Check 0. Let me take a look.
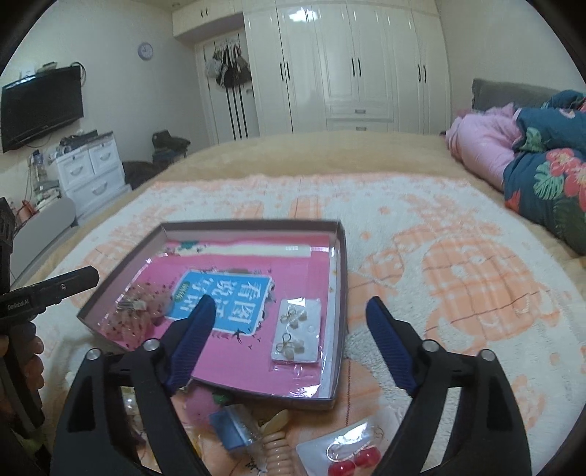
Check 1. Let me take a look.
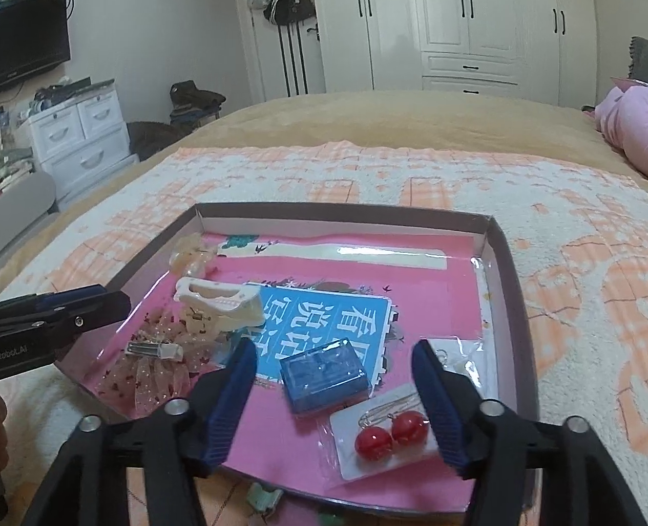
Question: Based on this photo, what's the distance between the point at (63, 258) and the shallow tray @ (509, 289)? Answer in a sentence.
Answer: The actual distance between the point at (63, 258) and the shallow tray @ (509, 289) is close to 20.9 inches.

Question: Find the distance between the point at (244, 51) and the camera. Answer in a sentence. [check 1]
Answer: Along the camera's viewing axis, the point at (244, 51) is 106.7 inches out.

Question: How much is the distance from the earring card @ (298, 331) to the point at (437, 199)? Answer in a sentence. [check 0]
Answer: The Euclidean distance from the earring card @ (298, 331) to the point at (437, 199) measures 15.7 inches.

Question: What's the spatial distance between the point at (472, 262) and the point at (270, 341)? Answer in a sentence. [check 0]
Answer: The point at (270, 341) lies at a distance from the point at (472, 262) of about 10.8 inches.

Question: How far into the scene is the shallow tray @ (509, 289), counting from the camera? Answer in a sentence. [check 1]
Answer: The shallow tray @ (509, 289) lies at roughly 7.1 inches from the camera.

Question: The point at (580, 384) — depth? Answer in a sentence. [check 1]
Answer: Relative to the camera, the point at (580, 384) sits at a depth of 5.3 inches.

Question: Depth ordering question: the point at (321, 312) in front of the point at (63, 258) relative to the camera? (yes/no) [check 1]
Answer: yes

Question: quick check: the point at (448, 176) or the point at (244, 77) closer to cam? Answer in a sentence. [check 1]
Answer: Between the point at (448, 176) and the point at (244, 77), the lens is nearest to the point at (448, 176).

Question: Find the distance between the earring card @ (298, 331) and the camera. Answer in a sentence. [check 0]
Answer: Relative to the camera, the earring card @ (298, 331) sits at a depth of 7.3 inches.

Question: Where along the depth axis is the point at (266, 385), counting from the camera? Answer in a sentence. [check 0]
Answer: The point at (266, 385) sits 6.1 inches from the camera.

